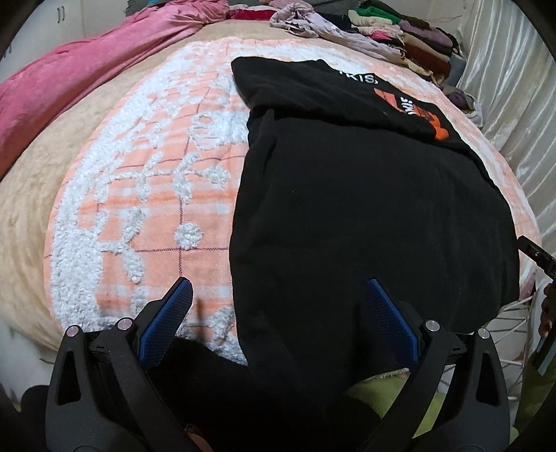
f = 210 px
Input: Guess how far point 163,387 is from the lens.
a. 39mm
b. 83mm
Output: b
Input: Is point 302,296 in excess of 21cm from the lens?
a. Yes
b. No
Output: b
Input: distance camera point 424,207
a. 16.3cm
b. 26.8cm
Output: a
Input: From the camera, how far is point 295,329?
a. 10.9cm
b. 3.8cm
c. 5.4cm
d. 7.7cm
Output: a
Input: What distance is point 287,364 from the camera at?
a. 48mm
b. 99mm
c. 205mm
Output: b
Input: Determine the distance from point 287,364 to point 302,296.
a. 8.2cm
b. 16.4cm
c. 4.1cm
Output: c
